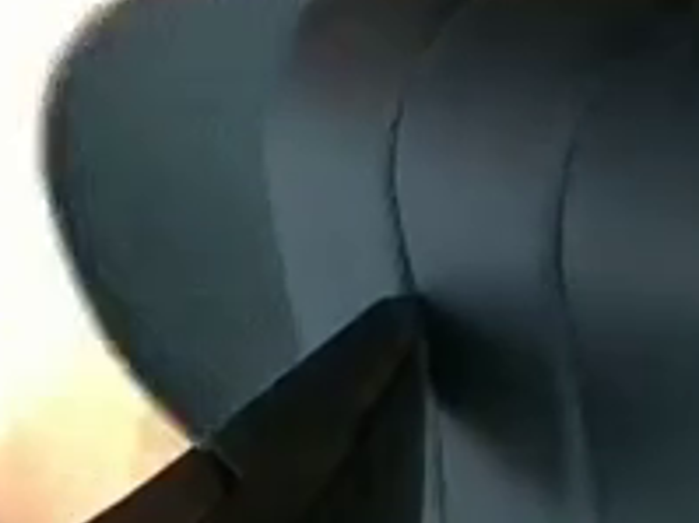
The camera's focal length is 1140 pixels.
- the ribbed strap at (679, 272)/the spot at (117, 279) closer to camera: ribbed strap at (679, 272)
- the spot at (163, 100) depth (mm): 144
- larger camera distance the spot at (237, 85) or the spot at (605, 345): spot at (237, 85)
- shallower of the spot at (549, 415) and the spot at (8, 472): spot at (549, 415)
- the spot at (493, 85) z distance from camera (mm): 108
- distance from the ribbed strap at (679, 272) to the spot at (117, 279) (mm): 87
